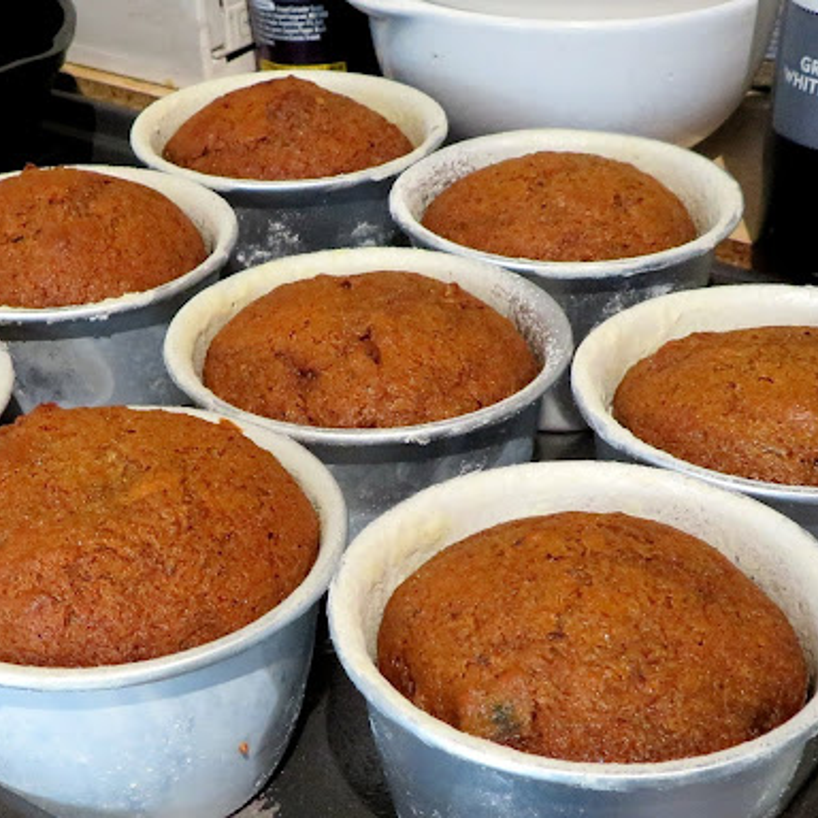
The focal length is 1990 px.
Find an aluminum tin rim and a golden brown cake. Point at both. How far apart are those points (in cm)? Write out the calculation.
Aluminum tin rim: pixel (610, 772), depth ≈ 28.9 cm
Golden brown cake: pixel (591, 640), depth ≈ 31.3 cm
Gap in the image plane ≈ 1.6 cm
Depth gap = 31.3 − 28.9 = 2.4 cm
Distance = √(gap in the image plane² + depth gap²) = √(1.6² + 2.4²) = 2.9 cm
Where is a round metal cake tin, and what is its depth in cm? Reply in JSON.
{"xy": [386, 448], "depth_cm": 37.5}
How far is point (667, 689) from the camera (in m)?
0.309
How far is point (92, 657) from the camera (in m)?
0.329
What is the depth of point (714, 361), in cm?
38.0
